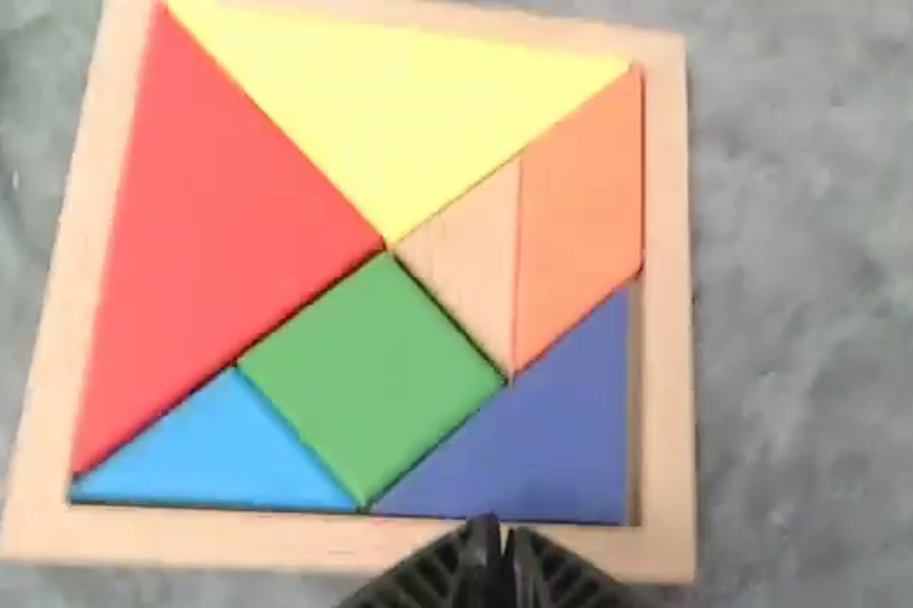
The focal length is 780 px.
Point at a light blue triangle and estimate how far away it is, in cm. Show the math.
Position in the image: (224, 451)
Edge pixels: (212, 506), (218, 377)
Apparent span = sqrt((218 - 212)^2 + (506 - 377)^2) = 129 px
Actual span ≈ 2.3 cm
Distance = focal length * actual span / apparent span = 780 * 2.3 / 129 = 13.9 cm
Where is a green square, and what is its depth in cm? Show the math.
Position in the image: (369, 371)
Edge pixels: (300, 434), (441, 311)
Apparent span = sqrt((441 - 300)^2 + (434 - 311)^2) = 187 px
Actual span ≈ 3.5 cm
Distance = focal length * actual span / apparent span = 780 * 3.5 / 187 = 14.6 cm
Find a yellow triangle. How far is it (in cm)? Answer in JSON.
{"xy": [404, 113], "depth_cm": 16.0}
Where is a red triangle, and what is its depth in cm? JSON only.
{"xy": [231, 232], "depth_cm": 14.9}
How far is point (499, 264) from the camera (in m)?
0.157
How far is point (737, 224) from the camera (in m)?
0.175
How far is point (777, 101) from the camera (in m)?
0.183
